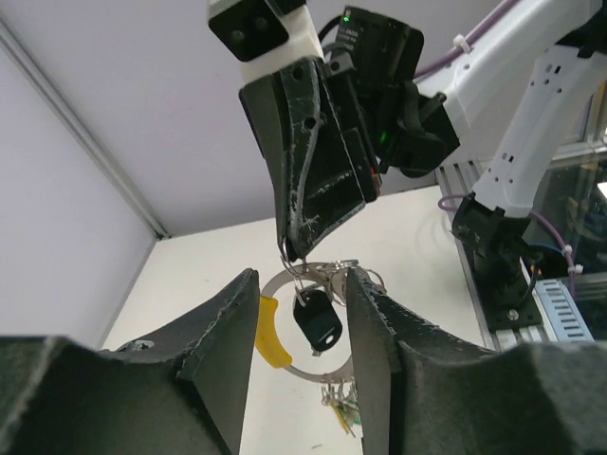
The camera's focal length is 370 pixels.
Report the point-to-point distance between pixel (1,184) and pixel (156,144). Tell me briefly. Answer: A string stretched from pixel (1,184) to pixel (156,144) would measure 29.7 cm.
Given pixel (240,202) and pixel (471,116), return the one closer to the camera. Tell me briefly. Answer: In the comparison between pixel (240,202) and pixel (471,116), the closer to the camera is pixel (471,116).
Next, the distance between pixel (156,211) and pixel (471,116). Tell me briefly. Answer: Pixel (156,211) and pixel (471,116) are 82.8 cm apart.
Pixel (447,63) — depth? Tell me briefly. Answer: Along the camera's viewing axis, pixel (447,63) is 35.4 cm out.
Pixel (156,144) is how far from the camera? Tell me briefly. Answer: From the viewpoint of this photo, pixel (156,144) is 83.2 cm away.
By how much does the camera's distance to pixel (156,211) exceed its distance to pixel (1,184)? Tell me briefly. Answer: The additional distance from the camera to pixel (156,211), beyond pixel (1,184), is 32.6 cm.
Between pixel (125,276) and pixel (447,63), what's the distance? Tell me briefly. Answer: The direct distance between pixel (125,276) and pixel (447,63) works out to 81.1 cm.
So how far away from us is pixel (125,276) in this picture? Tell me briefly. Answer: Relative to the camera, pixel (125,276) sits at a depth of 87.6 cm.
